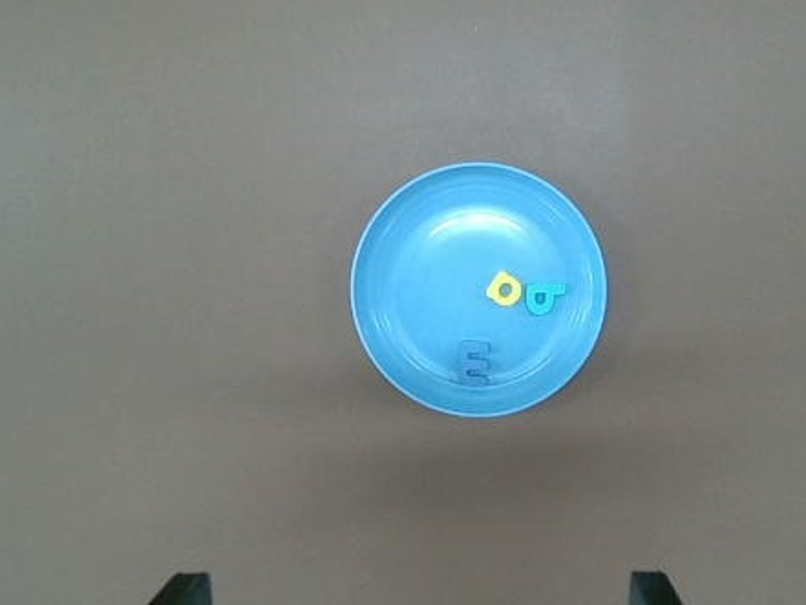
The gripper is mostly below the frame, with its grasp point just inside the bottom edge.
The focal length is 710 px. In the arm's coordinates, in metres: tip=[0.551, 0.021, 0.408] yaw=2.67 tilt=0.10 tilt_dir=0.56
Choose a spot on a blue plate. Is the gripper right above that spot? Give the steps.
Blue plate: pixel (481, 286)
Spot straight below the gripper: (482, 308)
Gap right in the image ≈ -0.001 m
Gap up in the image ≈ 0.017 m
Image right, in the arm's axes = (cos(yaw), sin(yaw)) = (cos(2.67), sin(2.67)) = (-0.891, 0.454)
Image up, in the arm's axes = (-sin(yaw), cos(yaw)) = (-0.454, -0.891)
Move = gap right · image right + gap up · image up = -0.001 · (-0.891, 0.454) + 0.017 · (-0.454, -0.891) = (-0.007, -0.016) m
New position = tip + move = (0.551, 0.021) + (-0.007, -0.016) = (0.544, 0.005) m
Length of the move = √((-0.007)² + (-0.016)²) = 0.017 m
Lined up (within 0.02 m)? 0.017 < 0.02, so yes
